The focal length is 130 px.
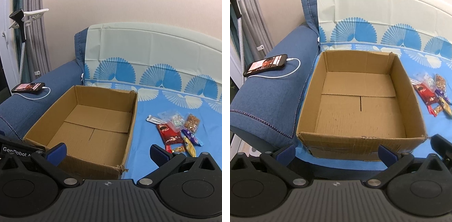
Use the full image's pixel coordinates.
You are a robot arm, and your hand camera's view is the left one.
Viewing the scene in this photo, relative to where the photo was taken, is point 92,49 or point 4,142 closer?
point 4,142

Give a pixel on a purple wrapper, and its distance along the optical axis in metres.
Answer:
(192, 137), 0.420 metres

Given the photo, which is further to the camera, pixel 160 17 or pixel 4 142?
pixel 160 17

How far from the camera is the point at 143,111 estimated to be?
1.965ft

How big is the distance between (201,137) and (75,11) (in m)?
1.16

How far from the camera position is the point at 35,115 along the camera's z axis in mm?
422

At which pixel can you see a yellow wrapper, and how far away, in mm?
[189,147], 381 mm

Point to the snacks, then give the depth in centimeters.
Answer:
(178,129), 46.4 centimeters

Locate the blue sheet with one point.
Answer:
(141, 153)

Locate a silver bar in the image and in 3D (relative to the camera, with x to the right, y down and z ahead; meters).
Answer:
[154,119], at (0.188, 0.037, 0.538)

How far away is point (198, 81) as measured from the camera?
0.66m

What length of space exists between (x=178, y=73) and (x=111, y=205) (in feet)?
2.65

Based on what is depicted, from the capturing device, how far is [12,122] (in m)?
0.33

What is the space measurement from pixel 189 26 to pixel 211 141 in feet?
2.44

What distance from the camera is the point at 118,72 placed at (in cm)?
77.5

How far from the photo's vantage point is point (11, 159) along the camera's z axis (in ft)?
0.22

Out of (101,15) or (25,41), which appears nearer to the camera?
(25,41)

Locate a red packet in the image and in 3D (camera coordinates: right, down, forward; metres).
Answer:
(169, 136), at (0.224, 0.095, 0.449)

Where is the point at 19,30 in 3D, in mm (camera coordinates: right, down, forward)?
(-674, -614, 623)

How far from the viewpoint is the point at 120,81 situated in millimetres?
800

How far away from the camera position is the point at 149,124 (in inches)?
20.62

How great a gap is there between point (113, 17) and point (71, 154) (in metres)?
0.88

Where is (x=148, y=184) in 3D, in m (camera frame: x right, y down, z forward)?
(0.019, 0.036, 0.054)
